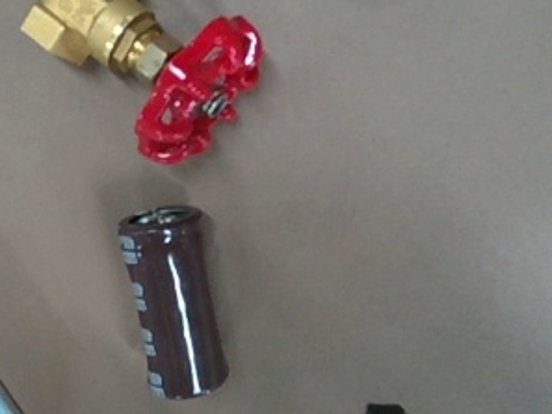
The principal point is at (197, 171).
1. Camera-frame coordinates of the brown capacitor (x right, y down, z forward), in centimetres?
(-0.8, 4.3, 23.8)
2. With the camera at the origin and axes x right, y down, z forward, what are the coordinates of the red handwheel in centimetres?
(0.1, -2.4, 20.8)
